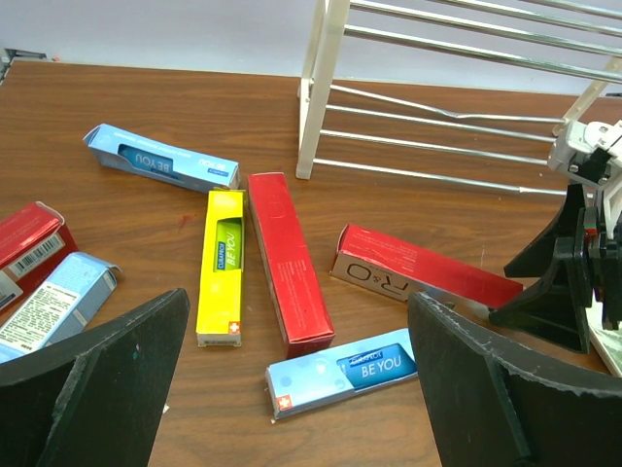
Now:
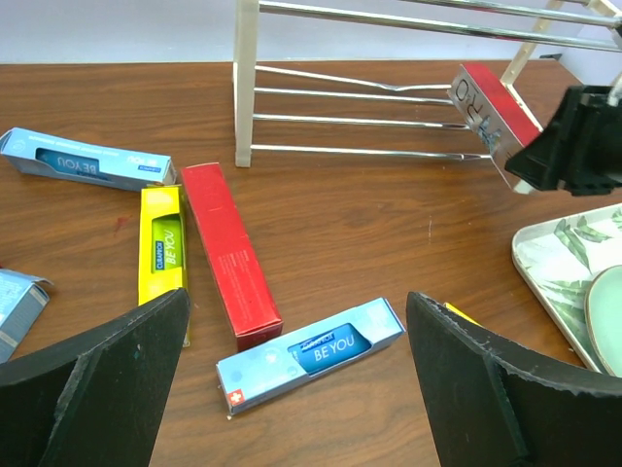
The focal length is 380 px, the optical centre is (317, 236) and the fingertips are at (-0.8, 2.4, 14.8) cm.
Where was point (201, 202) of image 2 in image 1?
[265, 209]
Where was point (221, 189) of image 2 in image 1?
[284, 198]
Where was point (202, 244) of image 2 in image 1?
[260, 249]
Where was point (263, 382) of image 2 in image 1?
[311, 391]
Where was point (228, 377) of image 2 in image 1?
[278, 381]
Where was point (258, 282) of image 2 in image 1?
[314, 292]
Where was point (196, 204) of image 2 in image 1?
[260, 211]
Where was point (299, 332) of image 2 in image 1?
[349, 346]
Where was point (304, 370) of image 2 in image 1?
[351, 384]
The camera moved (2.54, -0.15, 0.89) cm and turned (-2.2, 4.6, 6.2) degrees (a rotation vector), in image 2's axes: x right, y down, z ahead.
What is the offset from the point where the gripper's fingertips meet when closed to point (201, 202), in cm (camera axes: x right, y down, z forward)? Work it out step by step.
Match in image 1: (265, 209)
Lens distortion: small
Corrected for the turn = (265, 209) rotated by (2.2, -4.6, -6.2) degrees = (230, 201)
Parallax in x = 230 - 201 = 29 px
Pixels from centre = 230 - 317 = -87 px
Depth = (focal length * move right - pixels from centre * move ahead) / parallax = (380 * 2.54 - (-87) * 0.89) / 29 = (965.2 - (-77.43)) / 29 = 1042.63 / 29 = 36.0 cm
Right of the camera = (x - centre x) * depth / focal length = (201 - 317) * 36.0 / 380 = -11.0 cm
Down from the camera = (y - centre y) * depth / focal length = (202 - 236) * 36.0 / 380 = -3.2 cm
From the fingertips = (right, down, depth) - fingertips = (-11.0, -3.2, 36.0) - (-0.8, 2.4, 14.8) = (-10.2, -5.6, 21.2) cm
Between the fingers? no
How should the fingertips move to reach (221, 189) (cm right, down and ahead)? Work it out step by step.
Match in image 1: (284, 198)
Lens distortion: small
Corrected for the turn = (284, 198) rotated by (2.2, -4.6, -6.2) degrees = (248, 188)
Parallax in x = 248 - 221 = 27 px
Pixels from centre = 248 - 317 = -69 px
Depth = (focal length * move right - pixels from centre * move ahead) / parallax = (380 * 2.54 - (-69) * 0.89) / 27 = (965.2 - (-61.41)) / 27 = 1026.61 / 27 = 38.0 cm
Right of the camera = (x - centre x) * depth / focal length = (221 - 317) * 38.0 / 380 = -9.6 cm
Down from the camera = (y - centre y) * depth / focal length = (189 - 236) * 38.0 / 380 = -4.7 cm
From the fingertips = (right, down, depth) - fingertips = (-9.6, -4.7, 38.0) - (-0.8, 2.4, 14.8) = (-8.8, -7.1, 23.2) cm
Between the fingers? no
